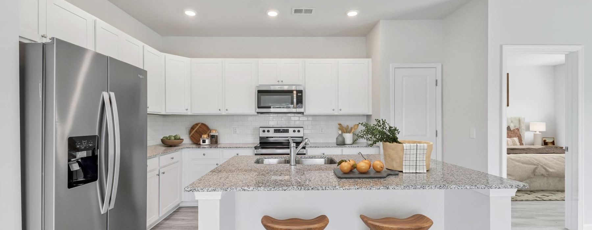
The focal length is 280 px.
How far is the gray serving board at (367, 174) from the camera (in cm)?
171.2
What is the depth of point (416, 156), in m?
1.785
